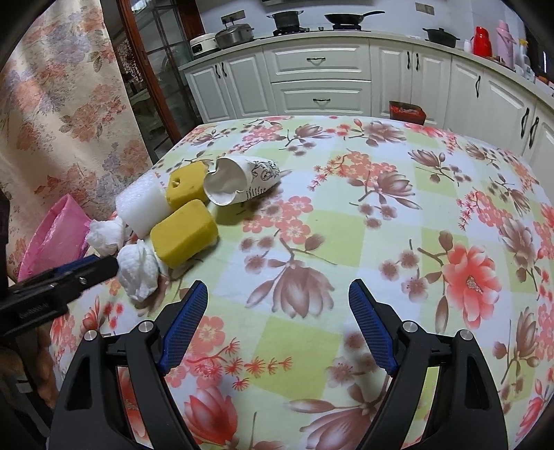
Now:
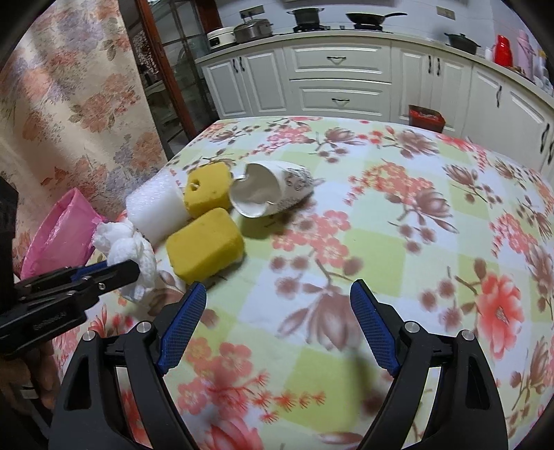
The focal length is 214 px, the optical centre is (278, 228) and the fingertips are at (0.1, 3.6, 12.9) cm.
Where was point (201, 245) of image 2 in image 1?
[180, 230]
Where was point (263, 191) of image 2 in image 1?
[232, 182]
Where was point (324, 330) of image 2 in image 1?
[287, 299]
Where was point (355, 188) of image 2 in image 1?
[319, 176]
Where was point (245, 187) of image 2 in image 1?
[217, 179]
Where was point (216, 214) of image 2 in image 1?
[192, 205]
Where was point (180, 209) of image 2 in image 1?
[163, 204]
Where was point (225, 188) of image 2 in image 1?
[202, 182]
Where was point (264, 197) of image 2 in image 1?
[233, 187]
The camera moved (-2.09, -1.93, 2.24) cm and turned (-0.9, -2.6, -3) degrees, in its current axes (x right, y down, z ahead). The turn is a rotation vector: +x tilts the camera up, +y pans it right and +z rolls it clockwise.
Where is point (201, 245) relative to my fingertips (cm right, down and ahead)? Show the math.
Match in image 1: (180, 230)
Lens distortion: small
Without the rotation = (180, 230) rotated by (0.9, 2.6, 3) degrees = (192, 222)
Parallax in y = 222 - 245 = -23 px
Pixels from centre = 222 - 228 = -6 px
Depth = (focal length * move down - pixels from centre * move ahead) / parallax = (214 * (-1.93) - (-6) * 2.24) / (-23) = (-413.02 - (-13.44)) / (-23) = -399.58 / (-23) = 17.4 cm
Right of the camera ≈ -6.5 cm
Down from the camera ≈ 1.4 cm
From the fingertips = (right, down, depth) - fingertips = (-6.5, 1.4, 17.4) - (0.1, 3.6, 12.9) = (-6.6, -2.2, 4.5) cm
Between the fingers? no
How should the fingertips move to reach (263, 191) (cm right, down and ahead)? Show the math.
Match in image 1: (232, 182)
Lens distortion: small
Without the rotation = (232, 182) rotated by (0.9, 2.6, 3) degrees = (244, 177)
Parallax in x = 244 - 263 = -19 px
Pixels from centre = 244 - 278 = -34 px
Depth = (focal length * move right - pixels from centre * move ahead) / parallax = (214 * (-2.09) - (-34) * 2.24) / (-19) = (-447.26 - (-76.16)) / (-19) = -371.1 / (-19) = 19.5 cm
Right of the camera = (x - centre x) * depth / focal length = (263 - 278) * 19.5 / 214 = -1.4 cm
Down from the camera = (y - centre y) * depth / focal length = (191 - 228) * 19.5 / 214 = -3.4 cm
From the fingertips = (right, down, depth) - fingertips = (-1.4, -3.4, 19.5) - (0.1, 3.6, 12.9) = (-1.5, -7.0, 6.6) cm
Between the fingers? no
